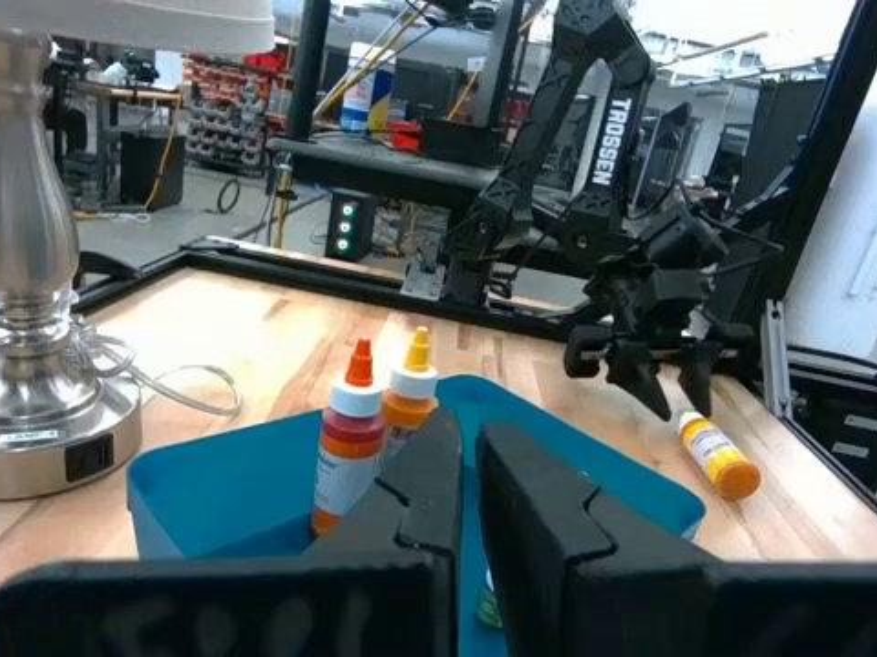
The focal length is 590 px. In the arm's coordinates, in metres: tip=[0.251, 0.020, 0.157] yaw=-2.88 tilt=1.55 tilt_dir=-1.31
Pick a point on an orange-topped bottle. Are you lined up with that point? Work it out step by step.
Orange-topped bottle: pixel (353, 420)
Where the gripper would land, going straight down: below the picture
Gap right in the picture ≈ -0.029 m
Gap up in the picture ≈ 0.189 m
Picture right, in the arm's axes = (cos(yaw), sin(yaw)) = (cos(-2.88), sin(-2.88)) = (-0.966, -0.259)
Picture up, in the arm's axes = (-sin(yaw), cos(yaw)) = (0.259, -0.966)
Move = gap right × picture right + gap up × picture up = -0.029 × (-0.966, -0.259) + 0.189 × (0.259, -0.966) = (0.077, -0.175) m
New position = tip + move = (0.251, 0.020) + (0.077, -0.175) = (0.328, -0.155) m
Distance to move = √(0.077² + (-0.175)²) = 0.191 m
Lined up (within 0.02 m)? 0.191 ≥ 0.02, so no
